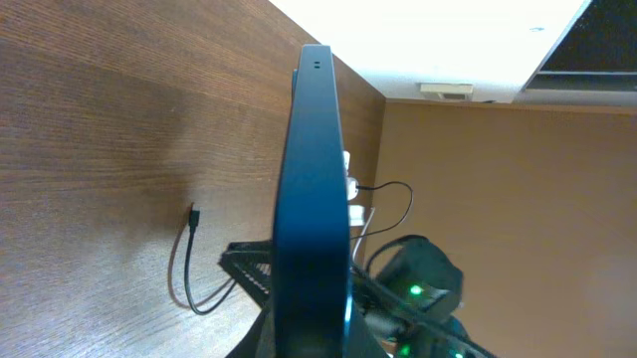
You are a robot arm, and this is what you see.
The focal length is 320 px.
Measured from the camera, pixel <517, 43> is 49.2 centimeters away.
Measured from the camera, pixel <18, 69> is 21.4 centimeters away.
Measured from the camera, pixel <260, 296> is 31.1 centimeters away.
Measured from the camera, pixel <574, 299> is 84.1 centimeters away.
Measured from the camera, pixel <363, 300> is 32.4 centimeters away.
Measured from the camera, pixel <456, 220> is 98.5 centimeters away.
